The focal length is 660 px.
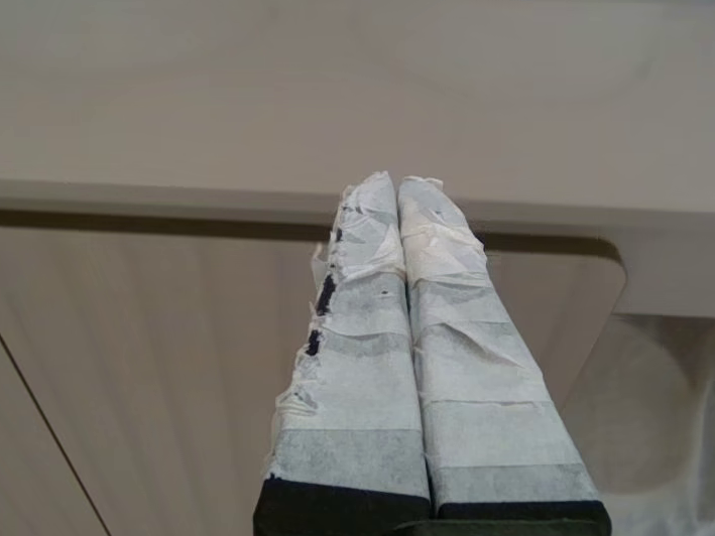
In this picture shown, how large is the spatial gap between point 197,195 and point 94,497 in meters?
0.370

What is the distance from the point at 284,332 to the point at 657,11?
1.166 ft

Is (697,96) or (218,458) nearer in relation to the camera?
(697,96)

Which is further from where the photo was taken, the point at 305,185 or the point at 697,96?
the point at 697,96

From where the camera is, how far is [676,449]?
2.371 ft

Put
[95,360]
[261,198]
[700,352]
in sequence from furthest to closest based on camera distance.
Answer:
[700,352]
[95,360]
[261,198]

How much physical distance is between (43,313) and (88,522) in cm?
33.5

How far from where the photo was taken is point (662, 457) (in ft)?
2.347

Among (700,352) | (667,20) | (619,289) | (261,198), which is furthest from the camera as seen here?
(700,352)

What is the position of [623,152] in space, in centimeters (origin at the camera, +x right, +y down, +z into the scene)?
(14.5, -6.3, 35.8)

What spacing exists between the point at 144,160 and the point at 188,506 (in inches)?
14.10

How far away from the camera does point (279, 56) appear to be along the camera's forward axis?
15.76 inches

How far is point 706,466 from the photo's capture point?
2.340ft

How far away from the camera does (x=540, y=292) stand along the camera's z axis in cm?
35.2

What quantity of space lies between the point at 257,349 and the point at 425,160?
147 millimetres

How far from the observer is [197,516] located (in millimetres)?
593

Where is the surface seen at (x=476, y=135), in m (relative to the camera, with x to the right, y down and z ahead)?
(0.065, -0.073, 0.359)

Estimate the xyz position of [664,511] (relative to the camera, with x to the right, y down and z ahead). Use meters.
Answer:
(0.311, 0.247, 0.682)

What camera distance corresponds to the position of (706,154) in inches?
14.28

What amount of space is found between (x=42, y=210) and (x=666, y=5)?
44.9 cm

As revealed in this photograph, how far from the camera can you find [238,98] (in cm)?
37.0

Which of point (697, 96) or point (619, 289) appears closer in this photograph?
point (619, 289)

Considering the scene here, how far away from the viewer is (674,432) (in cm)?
73.4
